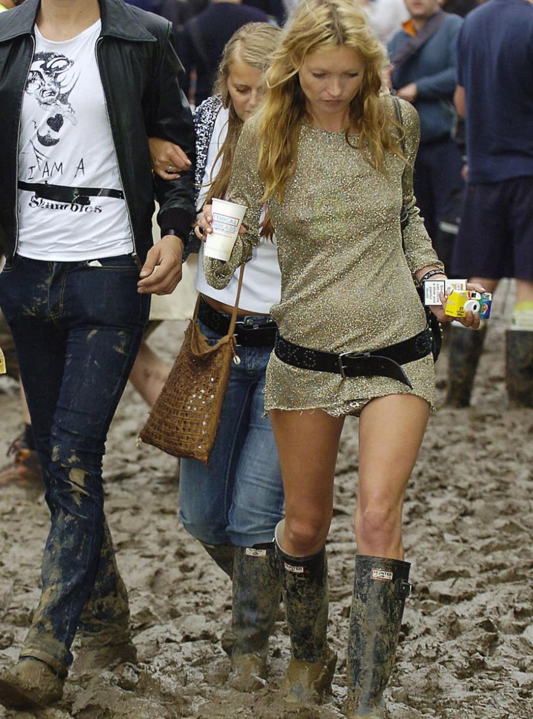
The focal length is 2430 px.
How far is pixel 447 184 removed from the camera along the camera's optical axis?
15.6m

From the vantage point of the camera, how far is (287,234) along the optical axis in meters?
6.55

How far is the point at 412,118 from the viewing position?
6.71 metres

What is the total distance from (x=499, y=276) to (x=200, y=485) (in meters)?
6.56

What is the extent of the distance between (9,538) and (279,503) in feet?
10.5

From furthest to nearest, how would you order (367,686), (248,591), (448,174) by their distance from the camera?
(448,174) → (248,591) → (367,686)

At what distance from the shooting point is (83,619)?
780cm

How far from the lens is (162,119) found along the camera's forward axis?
7.47 m

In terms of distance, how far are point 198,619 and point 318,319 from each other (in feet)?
8.52

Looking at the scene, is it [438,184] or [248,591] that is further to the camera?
[438,184]

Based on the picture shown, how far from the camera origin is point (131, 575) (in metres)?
9.65

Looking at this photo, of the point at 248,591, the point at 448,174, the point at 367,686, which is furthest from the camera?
the point at 448,174

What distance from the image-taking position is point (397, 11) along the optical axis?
77.1ft

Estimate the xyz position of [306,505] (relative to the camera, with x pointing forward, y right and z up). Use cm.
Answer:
(677, 11, -41)

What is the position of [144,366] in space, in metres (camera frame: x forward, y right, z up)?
(10.92, -0.55, -0.03)

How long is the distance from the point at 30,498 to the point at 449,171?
5.09 metres

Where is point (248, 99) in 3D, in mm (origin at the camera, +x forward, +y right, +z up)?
(7473, -54, 797)

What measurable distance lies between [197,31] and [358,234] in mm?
9878

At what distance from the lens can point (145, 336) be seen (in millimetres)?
11439

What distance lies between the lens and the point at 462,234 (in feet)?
46.4

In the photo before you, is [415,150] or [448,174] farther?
[448,174]

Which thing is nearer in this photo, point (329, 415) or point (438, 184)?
point (329, 415)

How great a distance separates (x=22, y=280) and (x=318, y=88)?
1.42m
